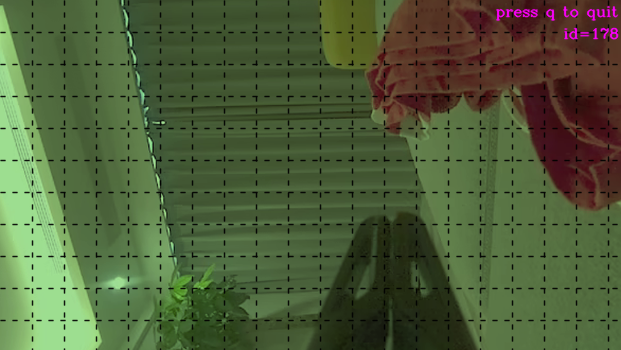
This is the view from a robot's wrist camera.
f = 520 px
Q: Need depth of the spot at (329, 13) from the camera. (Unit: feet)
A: 9.4
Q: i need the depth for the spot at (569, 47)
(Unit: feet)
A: 0.4
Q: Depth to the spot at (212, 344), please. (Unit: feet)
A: 12.0
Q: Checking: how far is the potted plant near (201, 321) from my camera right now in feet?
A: 12.0
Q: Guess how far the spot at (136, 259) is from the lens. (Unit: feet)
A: 14.7
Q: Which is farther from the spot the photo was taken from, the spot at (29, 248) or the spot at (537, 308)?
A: spot at (29, 248)
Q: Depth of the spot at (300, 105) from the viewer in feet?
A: 12.9
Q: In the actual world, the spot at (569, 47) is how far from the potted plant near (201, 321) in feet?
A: 12.4
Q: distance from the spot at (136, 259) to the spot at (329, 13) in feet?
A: 8.9
